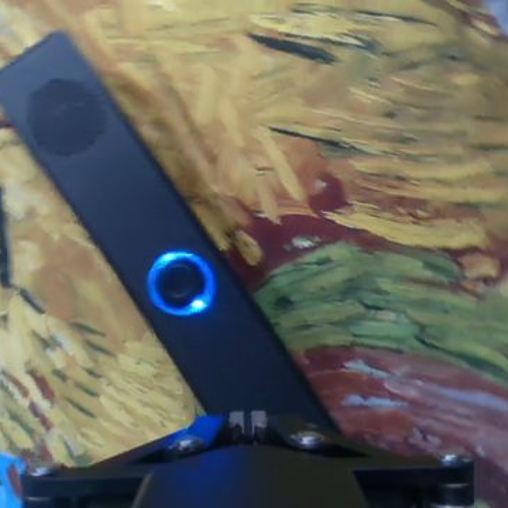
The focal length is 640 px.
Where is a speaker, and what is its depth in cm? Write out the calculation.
Position in the image: (209, 325)
Edges: (120, 278), (199, 225)
Size in pixels = √((199 − 120)² + (278 − 225)²) = 95 px
True size ≈ 5.4 cm
Depth = focal length × true size ÷ size in pixels = 640 × 5.4 ÷ 95 = 36.4 cm
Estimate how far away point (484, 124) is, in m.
0.425
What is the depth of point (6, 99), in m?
0.358
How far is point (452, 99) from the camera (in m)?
0.425
